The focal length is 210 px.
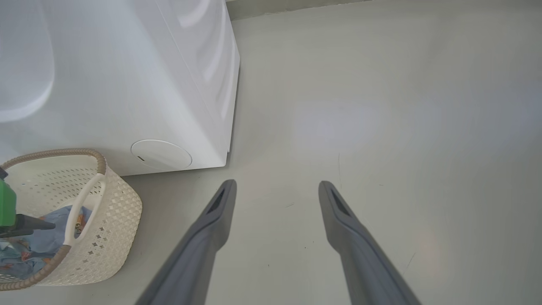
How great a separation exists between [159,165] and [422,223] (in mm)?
479

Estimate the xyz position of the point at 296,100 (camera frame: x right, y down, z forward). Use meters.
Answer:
(0.070, -0.131, 0.537)

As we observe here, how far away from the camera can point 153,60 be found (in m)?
0.234

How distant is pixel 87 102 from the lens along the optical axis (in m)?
0.278

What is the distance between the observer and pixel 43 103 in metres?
0.277

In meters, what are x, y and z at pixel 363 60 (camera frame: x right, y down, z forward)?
(0.269, -0.258, 0.590)

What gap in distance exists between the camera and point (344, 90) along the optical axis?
0.531 metres

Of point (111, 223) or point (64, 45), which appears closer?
point (64, 45)

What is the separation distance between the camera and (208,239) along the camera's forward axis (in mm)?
71

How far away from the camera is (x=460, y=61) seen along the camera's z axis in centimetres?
52.9

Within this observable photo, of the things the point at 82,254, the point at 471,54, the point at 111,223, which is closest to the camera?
the point at 82,254

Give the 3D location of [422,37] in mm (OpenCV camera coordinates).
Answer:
(466, -348, 615)

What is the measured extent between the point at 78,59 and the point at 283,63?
1.710 ft

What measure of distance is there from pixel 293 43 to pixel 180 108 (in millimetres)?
549

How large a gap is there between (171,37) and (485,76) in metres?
0.693

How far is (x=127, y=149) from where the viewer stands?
0.369 m

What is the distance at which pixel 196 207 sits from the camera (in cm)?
40.5

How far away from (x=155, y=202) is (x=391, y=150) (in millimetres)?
486

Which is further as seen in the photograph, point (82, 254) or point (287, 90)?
point (287, 90)

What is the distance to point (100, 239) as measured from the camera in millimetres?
306

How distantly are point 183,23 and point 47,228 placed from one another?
15.74 inches

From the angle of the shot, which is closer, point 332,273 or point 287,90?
point 332,273

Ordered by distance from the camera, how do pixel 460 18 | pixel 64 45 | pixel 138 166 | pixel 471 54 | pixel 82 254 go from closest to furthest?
pixel 64 45, pixel 82 254, pixel 138 166, pixel 471 54, pixel 460 18
